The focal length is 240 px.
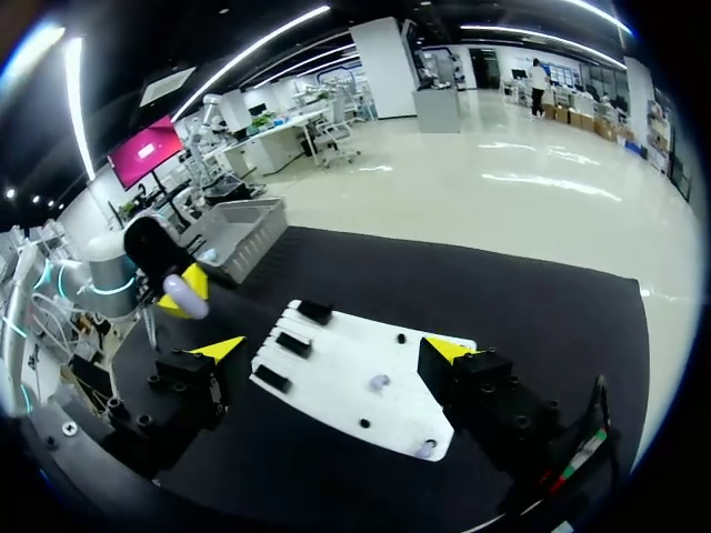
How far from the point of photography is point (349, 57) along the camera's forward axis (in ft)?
13.62

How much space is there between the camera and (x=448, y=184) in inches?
74.77

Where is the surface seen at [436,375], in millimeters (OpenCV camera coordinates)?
(40, 50, 86)

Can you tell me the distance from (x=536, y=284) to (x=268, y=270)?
0.51 meters

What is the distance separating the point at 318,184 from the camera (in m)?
2.65

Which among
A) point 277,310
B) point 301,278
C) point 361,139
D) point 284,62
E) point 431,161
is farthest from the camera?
point 284,62

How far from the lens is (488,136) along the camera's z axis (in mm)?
2600

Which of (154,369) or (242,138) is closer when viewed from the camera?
(154,369)

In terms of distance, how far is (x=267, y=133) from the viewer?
9.753ft

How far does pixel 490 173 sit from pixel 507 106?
3.90 metres

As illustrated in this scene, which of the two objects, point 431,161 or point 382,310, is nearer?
point 382,310

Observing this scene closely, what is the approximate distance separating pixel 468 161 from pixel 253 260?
2516mm

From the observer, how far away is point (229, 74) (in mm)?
3474

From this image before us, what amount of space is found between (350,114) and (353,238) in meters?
4.84

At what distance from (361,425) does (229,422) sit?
19.8 cm

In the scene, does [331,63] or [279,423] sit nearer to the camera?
[279,423]

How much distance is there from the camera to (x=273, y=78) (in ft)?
14.64

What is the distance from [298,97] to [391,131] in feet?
6.50

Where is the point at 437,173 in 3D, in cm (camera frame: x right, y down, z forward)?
(94.2, -85.4, 210.1)

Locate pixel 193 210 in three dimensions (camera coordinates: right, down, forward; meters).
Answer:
(-1.509, -0.499, 2.014)

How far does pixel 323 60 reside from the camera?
170.24 inches

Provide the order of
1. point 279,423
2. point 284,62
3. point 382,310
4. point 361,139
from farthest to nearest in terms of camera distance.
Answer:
point 284,62 → point 361,139 → point 382,310 → point 279,423

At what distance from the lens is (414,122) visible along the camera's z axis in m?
3.80
